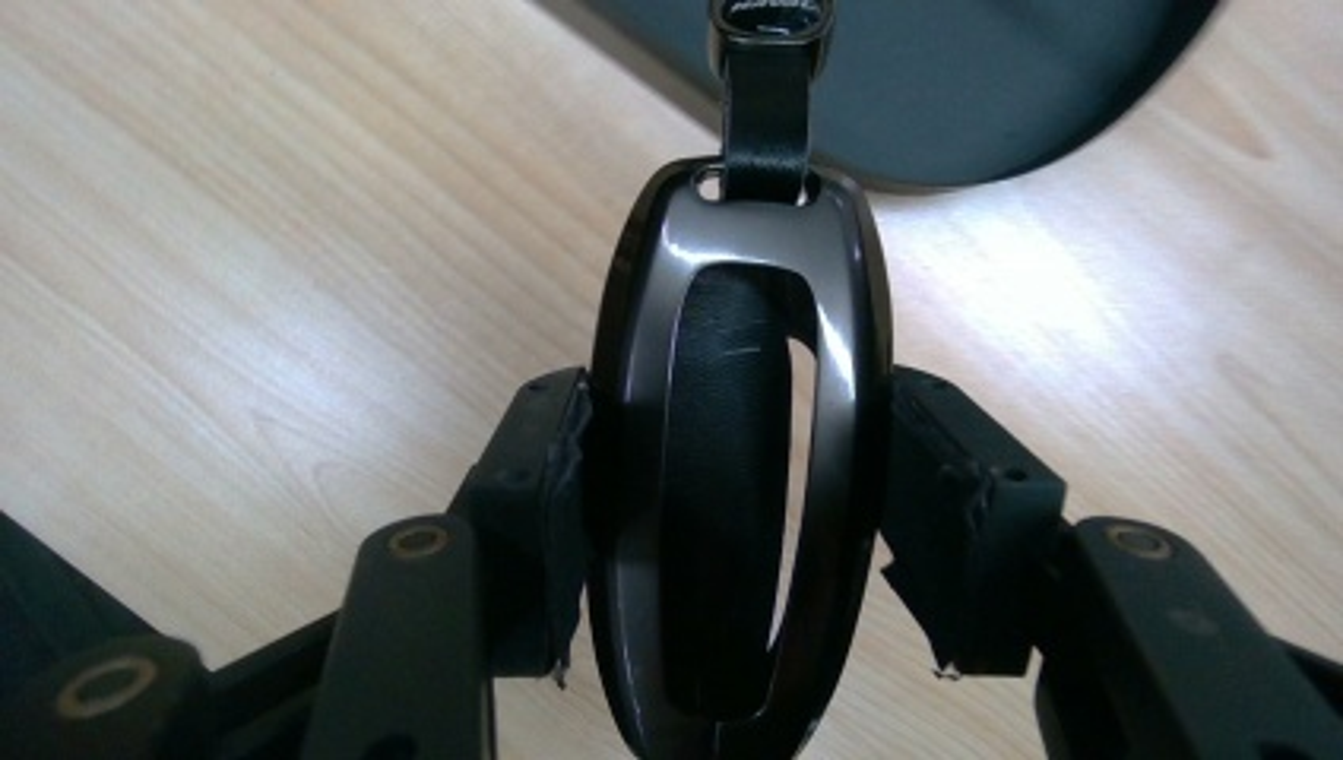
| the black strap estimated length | 0.02 metres |
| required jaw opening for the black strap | 0.01 metres |
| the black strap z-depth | 0.08 metres |
